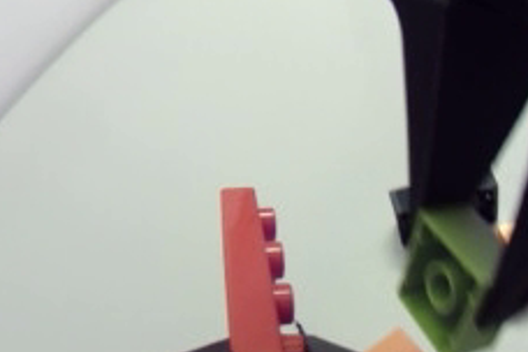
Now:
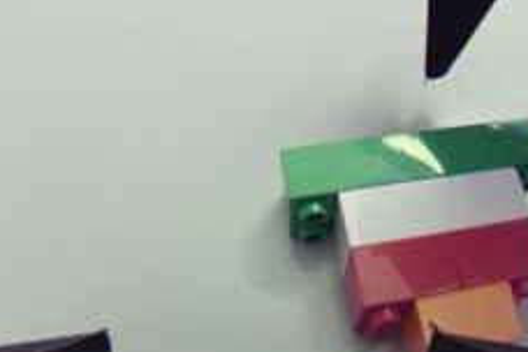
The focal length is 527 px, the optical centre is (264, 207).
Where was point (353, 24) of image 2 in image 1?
[164, 273]
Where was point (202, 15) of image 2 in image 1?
[81, 280]
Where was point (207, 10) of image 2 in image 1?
[84, 276]
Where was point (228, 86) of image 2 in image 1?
[88, 333]
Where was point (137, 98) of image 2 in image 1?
[44, 344]
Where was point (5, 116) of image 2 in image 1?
out of view
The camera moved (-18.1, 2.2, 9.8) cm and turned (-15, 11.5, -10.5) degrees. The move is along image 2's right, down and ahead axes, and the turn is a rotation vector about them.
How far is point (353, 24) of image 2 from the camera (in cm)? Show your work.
Match in image 1: (164, 273)
Lens distortion: too large to triangulate
Estimated depth ≈ 23.9 cm
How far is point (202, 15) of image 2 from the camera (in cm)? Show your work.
Match in image 1: (81, 280)
Lens distortion: too large to triangulate
Estimated depth ≈ 24.8 cm
